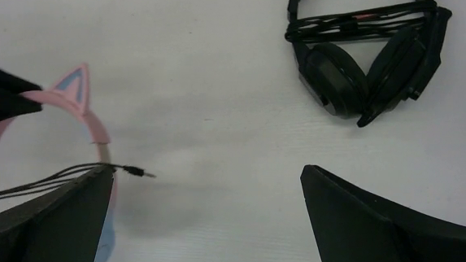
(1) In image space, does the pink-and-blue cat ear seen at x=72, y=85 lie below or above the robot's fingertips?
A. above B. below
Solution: A
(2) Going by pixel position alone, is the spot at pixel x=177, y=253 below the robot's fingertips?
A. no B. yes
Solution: B
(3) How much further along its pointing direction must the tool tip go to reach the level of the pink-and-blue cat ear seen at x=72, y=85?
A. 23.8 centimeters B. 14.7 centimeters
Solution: B
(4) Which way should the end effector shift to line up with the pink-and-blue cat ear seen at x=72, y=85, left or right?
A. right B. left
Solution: B
